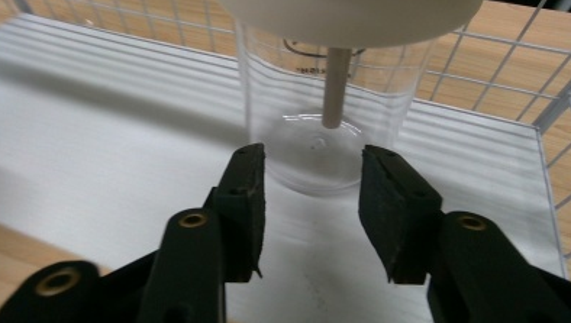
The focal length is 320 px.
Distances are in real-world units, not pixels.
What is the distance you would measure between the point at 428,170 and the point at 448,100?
0.09 meters

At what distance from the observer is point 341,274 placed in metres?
0.13

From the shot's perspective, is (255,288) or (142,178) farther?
(142,178)

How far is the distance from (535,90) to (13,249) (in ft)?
1.11

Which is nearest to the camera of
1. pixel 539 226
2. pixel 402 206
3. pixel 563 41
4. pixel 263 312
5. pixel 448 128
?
pixel 402 206

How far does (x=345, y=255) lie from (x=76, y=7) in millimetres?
330

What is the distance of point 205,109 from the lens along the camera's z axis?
7.34 inches

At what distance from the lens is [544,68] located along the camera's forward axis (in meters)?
0.24

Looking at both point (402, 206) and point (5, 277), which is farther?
point (5, 277)

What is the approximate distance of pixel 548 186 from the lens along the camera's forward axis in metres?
0.15

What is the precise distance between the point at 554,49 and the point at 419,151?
0.08 metres

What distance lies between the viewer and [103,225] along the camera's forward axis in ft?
0.47

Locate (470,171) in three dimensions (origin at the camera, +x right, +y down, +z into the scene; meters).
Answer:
(0.095, 0.005, 0.160)

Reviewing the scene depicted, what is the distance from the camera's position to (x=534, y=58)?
25.4 cm

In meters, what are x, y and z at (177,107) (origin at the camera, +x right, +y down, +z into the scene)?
(-0.064, -0.032, 0.187)

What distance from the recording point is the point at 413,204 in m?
0.07

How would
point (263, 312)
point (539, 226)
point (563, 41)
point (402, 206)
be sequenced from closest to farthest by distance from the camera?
point (402, 206)
point (263, 312)
point (539, 226)
point (563, 41)

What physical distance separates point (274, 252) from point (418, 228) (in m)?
0.07

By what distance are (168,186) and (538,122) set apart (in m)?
0.21

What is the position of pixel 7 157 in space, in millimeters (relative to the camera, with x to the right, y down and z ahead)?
(-148, -2, 167)

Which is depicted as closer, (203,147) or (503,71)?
(203,147)

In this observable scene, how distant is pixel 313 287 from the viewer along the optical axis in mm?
124

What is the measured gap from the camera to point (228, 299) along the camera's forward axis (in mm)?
122
